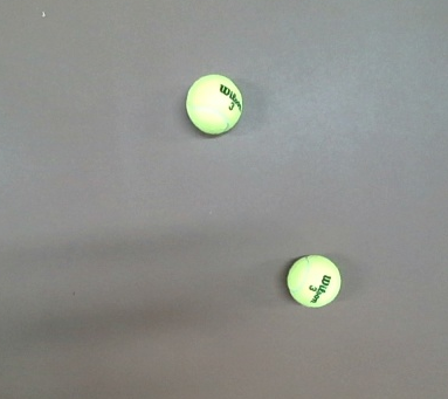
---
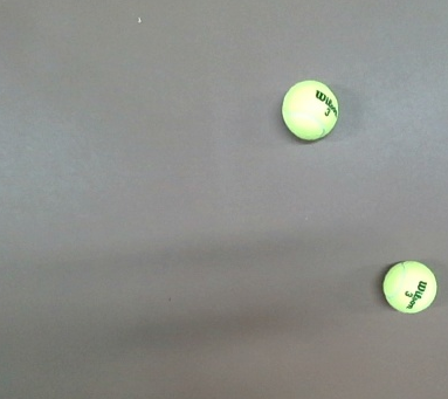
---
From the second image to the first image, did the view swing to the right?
Yes
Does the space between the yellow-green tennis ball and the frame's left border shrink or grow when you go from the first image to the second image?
Grow
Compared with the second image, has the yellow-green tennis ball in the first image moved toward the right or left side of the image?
Left
